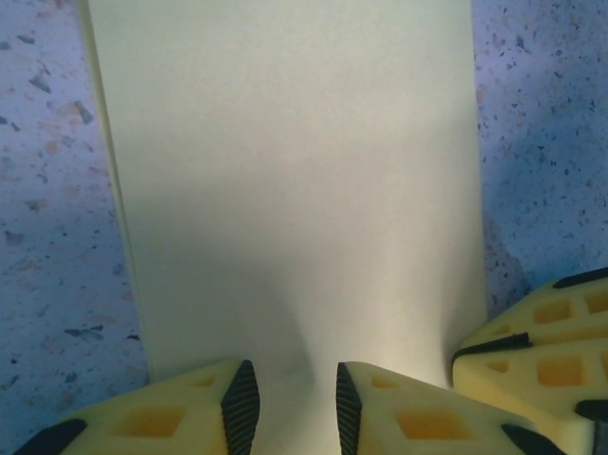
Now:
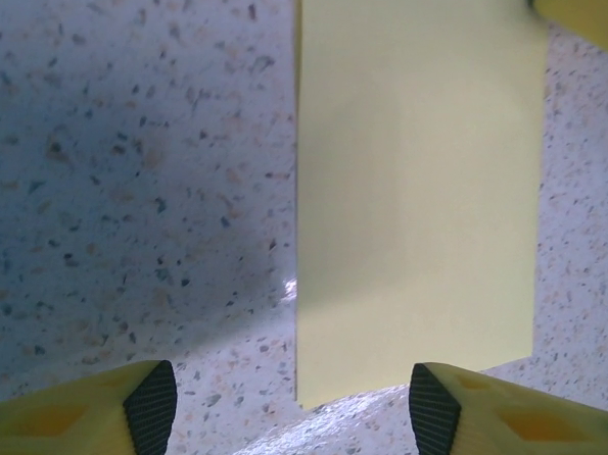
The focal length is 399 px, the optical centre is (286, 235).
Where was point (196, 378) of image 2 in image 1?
out of view
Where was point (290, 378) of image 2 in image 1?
out of view
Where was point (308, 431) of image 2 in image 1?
out of view
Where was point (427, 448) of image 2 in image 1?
on the gripper
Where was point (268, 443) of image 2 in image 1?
out of view
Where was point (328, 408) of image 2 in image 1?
out of view
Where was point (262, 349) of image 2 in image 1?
out of view
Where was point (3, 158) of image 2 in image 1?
out of view
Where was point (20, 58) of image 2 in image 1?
out of view
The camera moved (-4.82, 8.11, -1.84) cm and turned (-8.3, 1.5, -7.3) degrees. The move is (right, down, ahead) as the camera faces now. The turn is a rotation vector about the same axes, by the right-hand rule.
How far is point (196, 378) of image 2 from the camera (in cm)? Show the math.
In image 1: out of view, so can't triangulate
Depth ≈ 11.2 cm
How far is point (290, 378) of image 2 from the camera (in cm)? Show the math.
In image 1: out of view, so can't triangulate
Depth ≈ 12.6 cm
